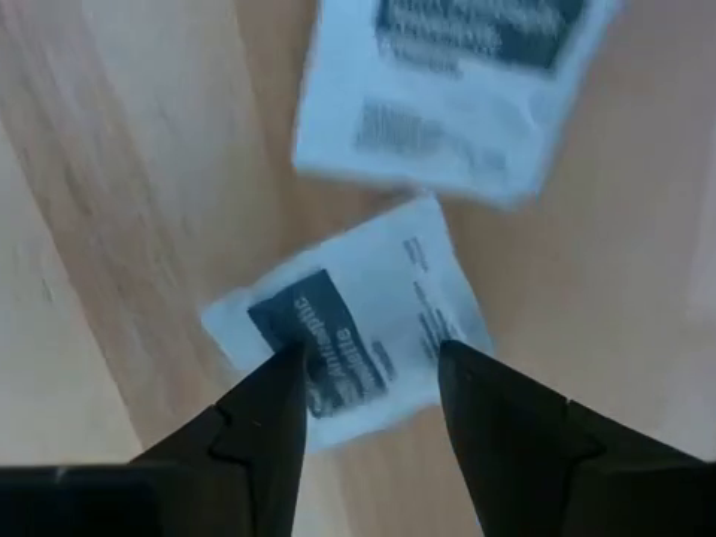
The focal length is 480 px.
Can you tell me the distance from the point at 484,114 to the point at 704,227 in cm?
5.9

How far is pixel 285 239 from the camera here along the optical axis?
97mm

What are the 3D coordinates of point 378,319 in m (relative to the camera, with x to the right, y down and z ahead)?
(0.004, 0.011, 0.106)

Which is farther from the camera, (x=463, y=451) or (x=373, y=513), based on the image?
(x=373, y=513)

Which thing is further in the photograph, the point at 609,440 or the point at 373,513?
the point at 373,513

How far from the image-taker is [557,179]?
10.0 cm

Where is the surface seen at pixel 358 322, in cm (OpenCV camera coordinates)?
(0.0, 1.2, 10.5)

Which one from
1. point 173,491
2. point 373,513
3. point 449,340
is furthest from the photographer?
point 373,513

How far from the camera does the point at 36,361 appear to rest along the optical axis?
0.100 metres

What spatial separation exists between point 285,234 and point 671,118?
79 mm

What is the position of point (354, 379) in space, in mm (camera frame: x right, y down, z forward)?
(-1, 26, 111)

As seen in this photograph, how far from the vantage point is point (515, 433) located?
7.3cm

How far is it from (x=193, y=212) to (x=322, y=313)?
3.4 cm

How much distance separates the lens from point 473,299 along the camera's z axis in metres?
0.108

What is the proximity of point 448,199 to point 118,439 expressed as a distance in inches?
3.69

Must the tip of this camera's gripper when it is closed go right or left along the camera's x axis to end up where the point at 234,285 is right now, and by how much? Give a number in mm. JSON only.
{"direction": "left", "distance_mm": 28}

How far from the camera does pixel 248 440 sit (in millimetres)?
63

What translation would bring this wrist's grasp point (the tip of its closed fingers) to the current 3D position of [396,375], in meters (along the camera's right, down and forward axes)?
(0.006, 0.005, 0.003)

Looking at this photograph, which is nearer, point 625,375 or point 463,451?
point 463,451

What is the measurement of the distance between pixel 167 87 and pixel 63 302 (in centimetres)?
4.9

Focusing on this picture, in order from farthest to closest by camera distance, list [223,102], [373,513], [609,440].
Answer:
[373,513] > [223,102] > [609,440]

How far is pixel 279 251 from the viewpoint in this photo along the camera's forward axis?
0.098m

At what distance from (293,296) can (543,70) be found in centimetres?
6.4

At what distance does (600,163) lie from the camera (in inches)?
3.93

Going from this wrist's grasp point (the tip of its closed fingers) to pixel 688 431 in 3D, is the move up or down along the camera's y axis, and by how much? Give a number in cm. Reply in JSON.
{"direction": "down", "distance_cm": 2.4}

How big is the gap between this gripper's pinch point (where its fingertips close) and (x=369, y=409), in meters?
0.015

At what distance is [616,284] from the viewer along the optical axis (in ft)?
0.369
